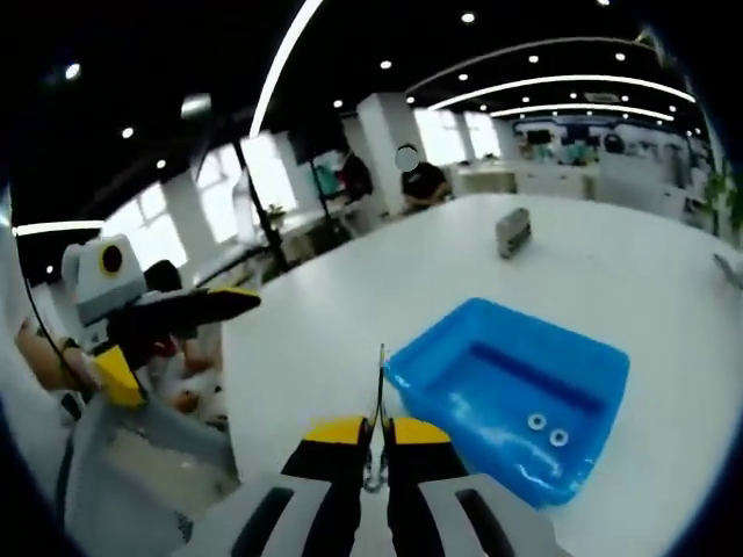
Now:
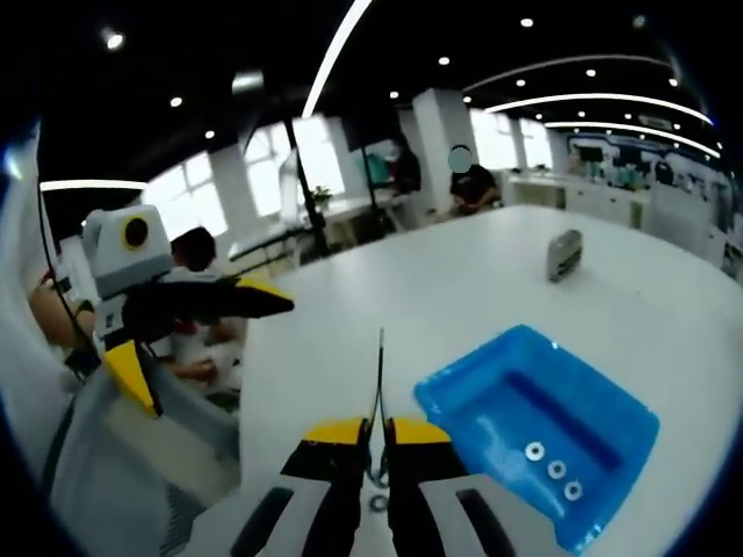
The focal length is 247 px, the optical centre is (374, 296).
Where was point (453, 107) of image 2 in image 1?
[397, 109]
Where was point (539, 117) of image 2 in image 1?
[483, 108]
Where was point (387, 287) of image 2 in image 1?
[348, 289]
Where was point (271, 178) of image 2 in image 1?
[225, 201]
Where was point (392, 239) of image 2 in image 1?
[349, 244]
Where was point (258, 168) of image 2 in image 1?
[211, 193]
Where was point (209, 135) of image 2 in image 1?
[160, 164]
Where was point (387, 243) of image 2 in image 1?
[344, 248]
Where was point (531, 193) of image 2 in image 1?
[481, 182]
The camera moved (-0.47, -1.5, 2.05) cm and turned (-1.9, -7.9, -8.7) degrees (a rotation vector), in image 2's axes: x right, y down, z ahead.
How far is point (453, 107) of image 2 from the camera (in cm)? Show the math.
Same point in image 1: (397, 109)
Lens distortion: too large to triangulate
Depth ≈ 284.7 cm
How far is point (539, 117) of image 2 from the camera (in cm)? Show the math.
Same point in image 1: (483, 108)
Lens distortion: too large to triangulate
Depth ≈ 381.1 cm
